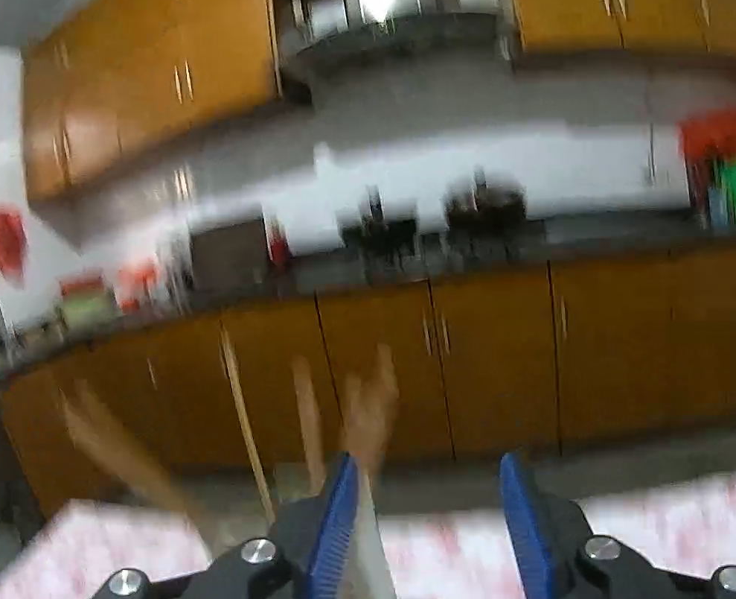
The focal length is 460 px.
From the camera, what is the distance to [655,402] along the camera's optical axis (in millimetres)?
1324

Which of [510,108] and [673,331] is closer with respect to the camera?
[673,331]

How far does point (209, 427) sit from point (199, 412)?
0.234ft

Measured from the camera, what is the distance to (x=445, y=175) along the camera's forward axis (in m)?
1.878

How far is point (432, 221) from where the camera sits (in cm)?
192.4

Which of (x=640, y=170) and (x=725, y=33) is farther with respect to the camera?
(x=640, y=170)

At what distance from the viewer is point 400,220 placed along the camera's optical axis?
159.0 cm

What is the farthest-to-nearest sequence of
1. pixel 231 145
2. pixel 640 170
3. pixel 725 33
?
pixel 231 145
pixel 640 170
pixel 725 33

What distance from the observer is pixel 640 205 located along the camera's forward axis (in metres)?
1.701

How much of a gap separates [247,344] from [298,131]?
1.005 m

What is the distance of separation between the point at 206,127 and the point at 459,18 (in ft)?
3.584

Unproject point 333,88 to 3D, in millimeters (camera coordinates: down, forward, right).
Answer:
(-953, 1912, -180)

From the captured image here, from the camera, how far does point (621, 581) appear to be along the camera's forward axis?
5.8 centimetres

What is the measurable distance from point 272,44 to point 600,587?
6.143 ft

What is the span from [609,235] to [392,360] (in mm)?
879

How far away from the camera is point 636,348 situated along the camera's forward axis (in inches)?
51.38

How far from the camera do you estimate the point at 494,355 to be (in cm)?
142.0

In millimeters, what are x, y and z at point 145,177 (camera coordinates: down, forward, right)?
(-678, 2214, -1213)

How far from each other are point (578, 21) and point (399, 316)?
125.2 cm

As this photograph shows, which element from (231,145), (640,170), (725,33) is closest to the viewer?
(725,33)

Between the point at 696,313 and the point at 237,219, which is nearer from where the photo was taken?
the point at 696,313

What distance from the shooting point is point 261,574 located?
71mm

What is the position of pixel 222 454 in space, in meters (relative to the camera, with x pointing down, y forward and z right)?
(0.614, 1.734, -0.613)
